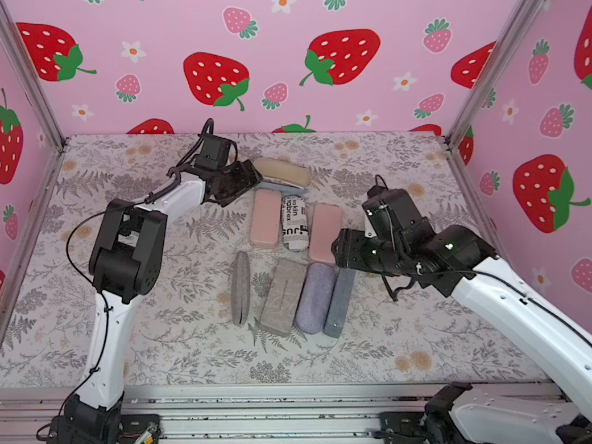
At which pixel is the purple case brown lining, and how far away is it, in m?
(318, 290), 0.903 m
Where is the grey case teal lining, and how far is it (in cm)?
(279, 305), 87.8 cm
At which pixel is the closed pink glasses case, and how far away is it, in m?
(266, 210), 1.062 m
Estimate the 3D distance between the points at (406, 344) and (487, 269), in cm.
43.3
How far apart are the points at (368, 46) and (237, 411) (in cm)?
88.1
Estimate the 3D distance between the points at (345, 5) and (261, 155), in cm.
45.0
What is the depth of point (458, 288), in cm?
50.7
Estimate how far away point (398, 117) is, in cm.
121.9
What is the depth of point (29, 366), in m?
0.836
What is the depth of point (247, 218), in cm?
106.5
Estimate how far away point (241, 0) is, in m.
0.953
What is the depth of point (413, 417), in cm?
76.7
